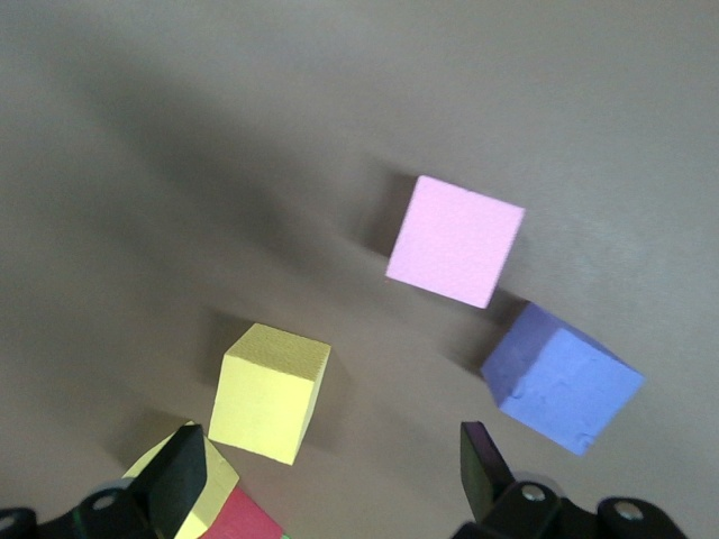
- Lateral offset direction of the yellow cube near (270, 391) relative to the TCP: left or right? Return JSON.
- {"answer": "left"}
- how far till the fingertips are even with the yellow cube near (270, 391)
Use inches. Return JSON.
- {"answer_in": 4.2}
